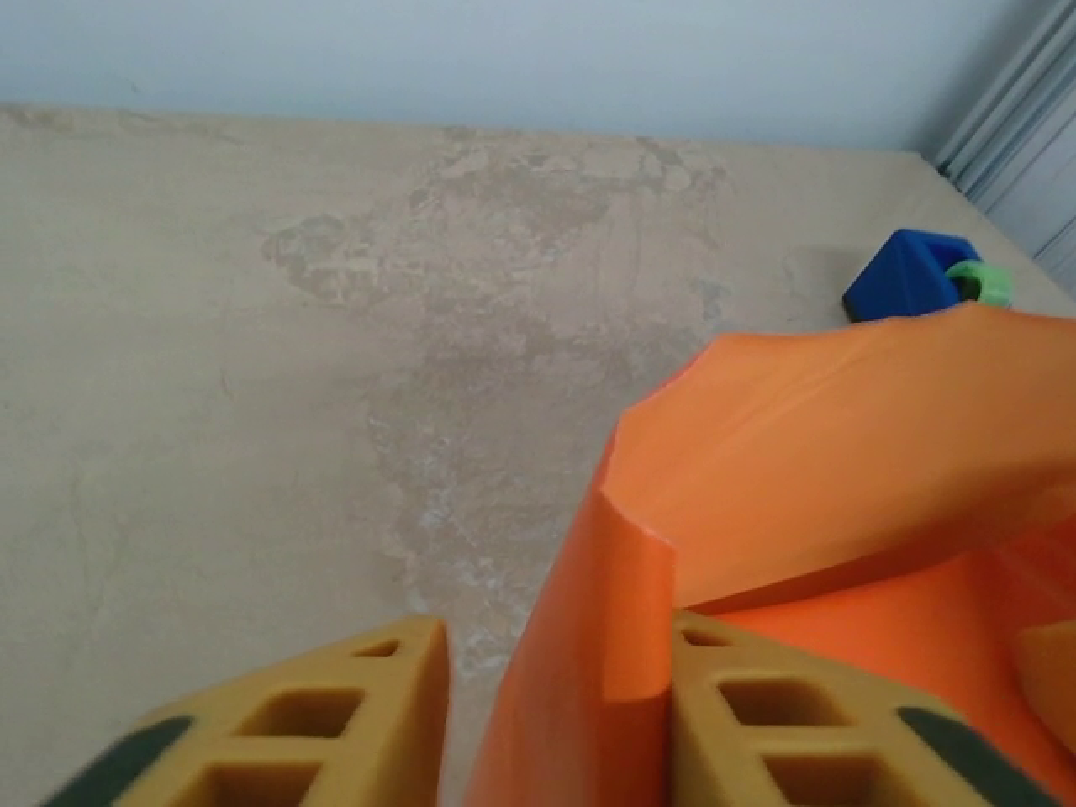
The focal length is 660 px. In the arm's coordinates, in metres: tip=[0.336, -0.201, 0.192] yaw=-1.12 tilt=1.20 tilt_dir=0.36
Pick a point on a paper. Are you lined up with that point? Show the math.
Paper: pixel (631, 639)
Spot straight below the gripper: (536, 638)
Offset right in the image ≈ 0.002 m
Offset up in the image ≈ -0.011 m
Image right, in the arm's axes = (cos(yaw), sin(yaw)) = (cos(-1.12), sin(-1.12)) = (0.436, -0.900)
Image up, in the arm's axes = (-sin(yaw), cos(yaw)) = (0.900, 0.436)
Move = offset right * image right + offset up * image up = 0.002 * (0.436, -0.900) + (-0.011) * (0.900, 0.436) = (-0.009, -0.007) m
Target = tip + move = (0.336, -0.201) + (-0.009, -0.007) = (0.327, -0.208) m
Length of the move = sqrt((-0.009)^2 + (-0.007)^2) = 0.011 m
Lined up (within 0.02 m)? 0.011 < 0.02, so yes
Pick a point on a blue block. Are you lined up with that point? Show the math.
Blue block: pixel (908, 278)
Spot straight below the gripper: (536, 638)
Offset right in the image ≈ 0.274 m
Offset up in the image ≈ 0.307 m
Image right, in the arm's axes = (cos(yaw), sin(yaw)) = (cos(-1.12), sin(-1.12)) = (0.436, -0.900)
Image up, in the arm's axes = (-sin(yaw), cos(yaw)) = (0.900, 0.436)
Move = offset right * image right + offset up * image up = 0.274 * (0.436, -0.900) + 0.307 * (0.900, 0.436) = (0.396, -0.113) m
Target = tip + move = (0.336, -0.201) + (0.396, -0.113) = (0.732, -0.314) m
Length of the move = sqrt(0.396^2 + (-0.113)^2) = 0.412 m
Lined up (within 0.02 m)? 0.412 >= 0.02, so no
